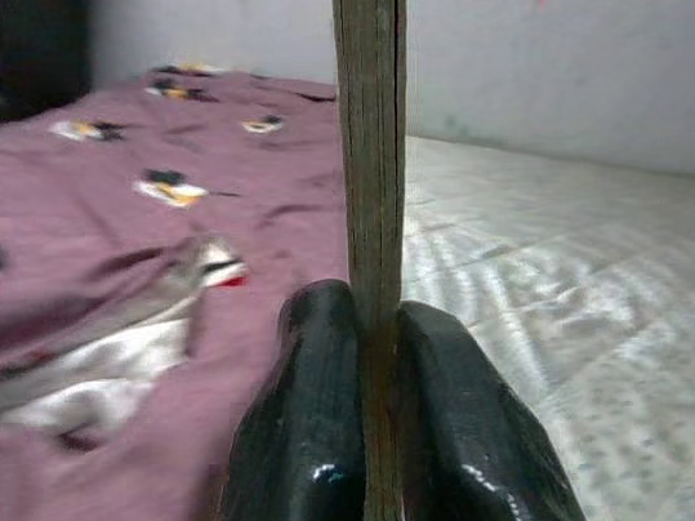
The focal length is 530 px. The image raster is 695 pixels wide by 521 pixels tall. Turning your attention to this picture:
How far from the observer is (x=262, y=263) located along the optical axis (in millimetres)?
348

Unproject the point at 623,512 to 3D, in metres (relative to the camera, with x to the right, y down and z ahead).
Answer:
(0.159, 0.146, 0.299)

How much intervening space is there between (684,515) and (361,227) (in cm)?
32.9

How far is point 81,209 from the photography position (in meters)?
0.552

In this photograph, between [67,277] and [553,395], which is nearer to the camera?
[67,277]

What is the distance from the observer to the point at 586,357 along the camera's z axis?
18.19 inches

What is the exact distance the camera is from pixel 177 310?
0.307m

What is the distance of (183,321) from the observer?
0.295 metres

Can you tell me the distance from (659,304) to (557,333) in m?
0.184

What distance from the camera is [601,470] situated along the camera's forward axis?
33.1 cm

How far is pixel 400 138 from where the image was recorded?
86 mm

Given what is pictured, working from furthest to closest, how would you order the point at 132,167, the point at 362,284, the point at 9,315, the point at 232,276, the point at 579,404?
the point at 132,167, the point at 579,404, the point at 232,276, the point at 9,315, the point at 362,284

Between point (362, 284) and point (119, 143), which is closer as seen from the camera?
point (362, 284)

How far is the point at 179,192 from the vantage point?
0.643 m

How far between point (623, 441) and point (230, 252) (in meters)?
0.303

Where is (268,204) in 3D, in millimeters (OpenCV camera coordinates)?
(-97, -69, 639)

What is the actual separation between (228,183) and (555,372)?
0.470 meters
